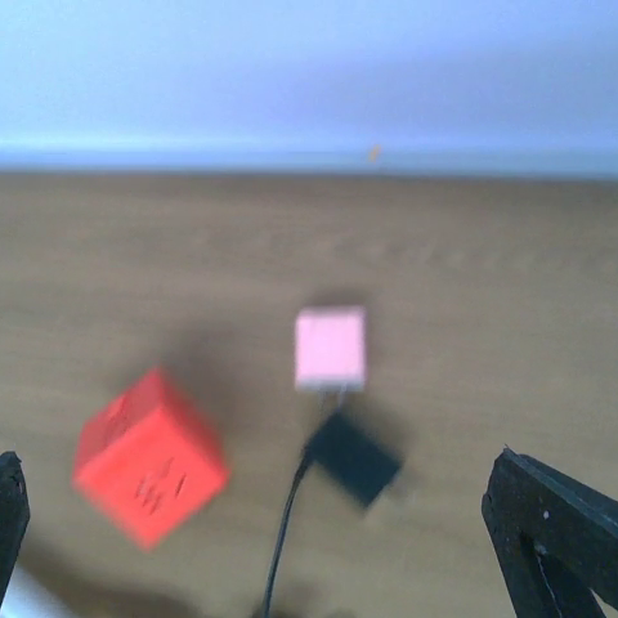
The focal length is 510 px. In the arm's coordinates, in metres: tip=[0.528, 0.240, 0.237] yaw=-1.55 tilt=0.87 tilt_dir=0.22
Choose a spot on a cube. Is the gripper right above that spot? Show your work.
Cube: at (151, 466)
Where the gripper would land: (344, 505)
Error right in the image ≈ -0.091 m
Error up in the image ≈ 0.019 m
Image right, in the arm's axes = (cos(yaw), sin(yaw)) = (cos(-1.55), sin(-1.55)) = (0.021, -1.000)
Image up, in the arm's axes = (-sin(yaw), cos(yaw)) = (1.000, 0.021)
Move = error right × image right + error up × image up = -0.091 × (0.021, -1.000) + 0.019 × (1.000, 0.021) = (0.017, 0.091) m
Target = tip + move = (0.528, 0.240) + (0.017, 0.091) = (0.545, 0.331) m
Length of the move = √(0.017² + 0.091²) = 0.093 m
Lined up (within 0.02 m)? 0.093 ≥ 0.02, so no
